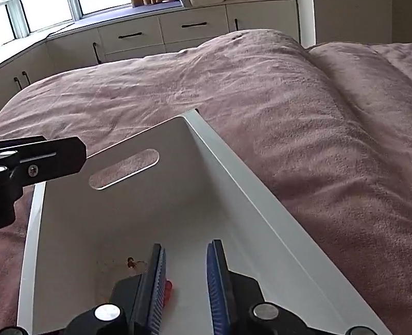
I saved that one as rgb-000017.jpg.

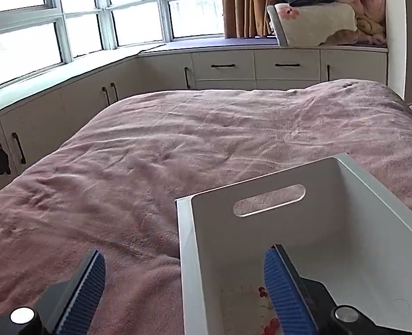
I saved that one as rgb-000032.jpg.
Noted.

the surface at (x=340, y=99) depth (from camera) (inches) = 24.8
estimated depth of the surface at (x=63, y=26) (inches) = 77.2
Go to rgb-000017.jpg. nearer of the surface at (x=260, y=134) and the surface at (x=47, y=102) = surface at (x=260, y=134)
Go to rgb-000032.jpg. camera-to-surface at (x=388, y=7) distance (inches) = 49.0
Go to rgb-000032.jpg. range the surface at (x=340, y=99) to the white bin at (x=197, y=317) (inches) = 23.2
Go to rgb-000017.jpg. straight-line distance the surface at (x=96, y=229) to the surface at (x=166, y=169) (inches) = 4.2
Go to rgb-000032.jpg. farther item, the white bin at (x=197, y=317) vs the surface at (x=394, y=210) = surface at (x=394, y=210)
